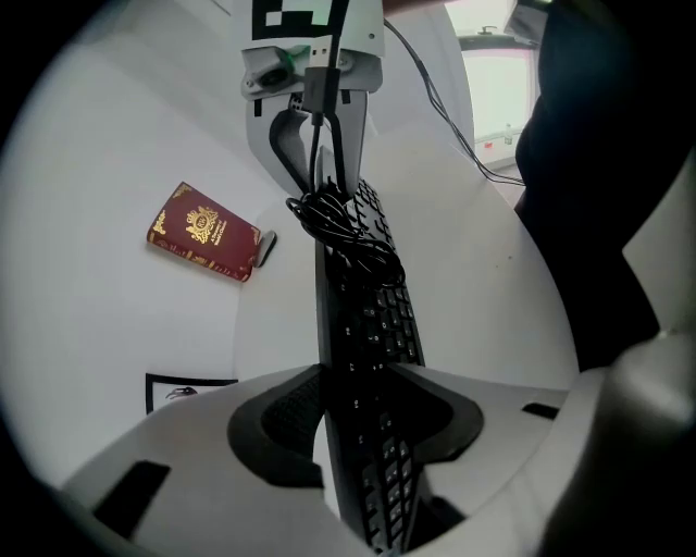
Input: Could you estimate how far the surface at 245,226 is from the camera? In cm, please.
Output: 42.2 cm
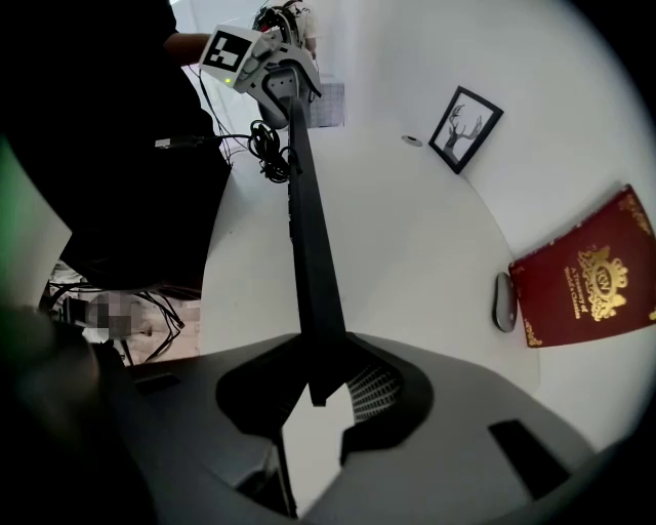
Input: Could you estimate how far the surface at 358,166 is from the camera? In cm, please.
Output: 30.2 cm
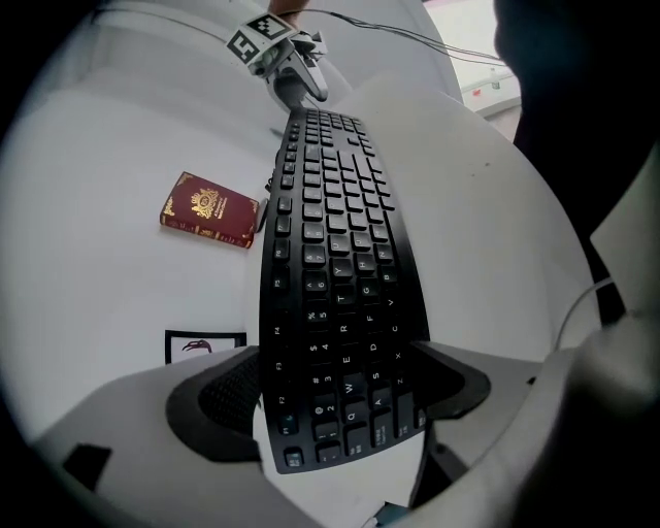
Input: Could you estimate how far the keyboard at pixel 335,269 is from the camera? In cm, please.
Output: 11.0 cm
